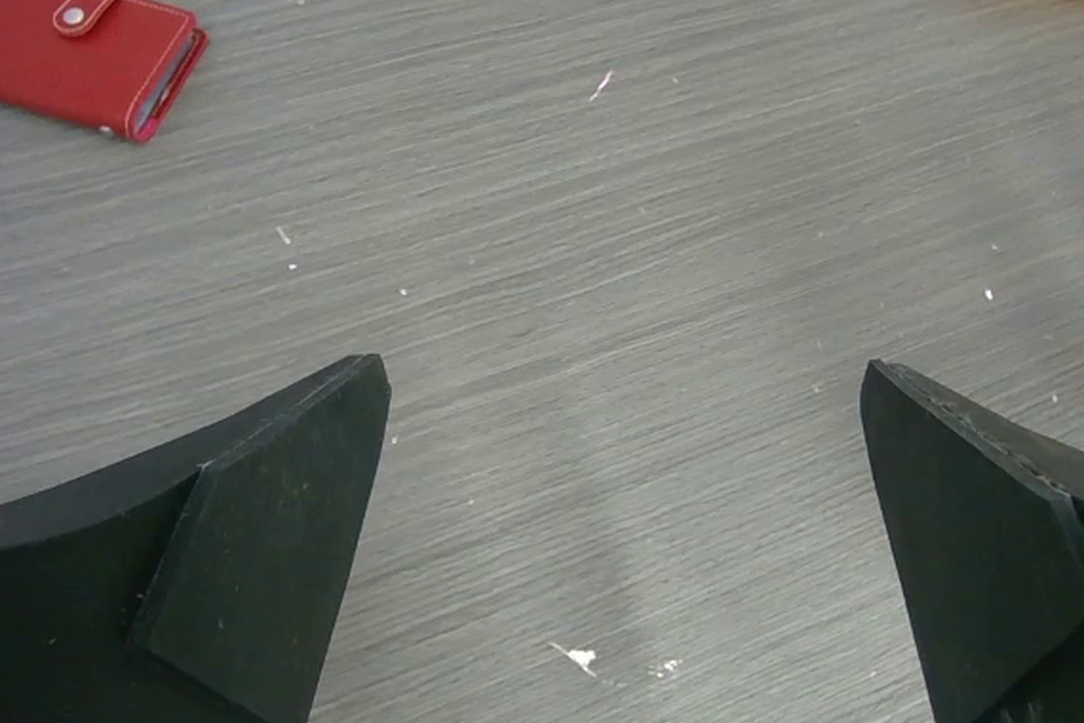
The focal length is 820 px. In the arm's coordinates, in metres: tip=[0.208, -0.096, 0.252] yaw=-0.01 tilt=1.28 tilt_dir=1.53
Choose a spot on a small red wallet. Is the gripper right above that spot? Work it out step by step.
Small red wallet: at (69, 48)
Spot straight below the gripper: (570, 528)
Gap right in the picture: about -0.261 m
Gap up in the picture: about 0.226 m
Picture right, in the arm's axes = (cos(yaw), sin(yaw)) = (cos(-0.01), sin(-0.01)) = (1.000, -0.010)
Picture up, in the arm's axes = (-sin(yaw), cos(yaw)) = (0.010, 1.000)
Move = gap right * picture right + gap up * picture up = -0.261 * (1.000, -0.010) + 0.226 * (0.010, 1.000) = (-0.259, 0.229) m
New position = tip + move = (0.208, -0.096) + (-0.259, 0.229) = (-0.051, 0.133) m
Length of the move = sqrt((-0.259)^2 + 0.229^2) = 0.346 m
Lined up (within 0.02 m)? 0.346 >= 0.02, so no
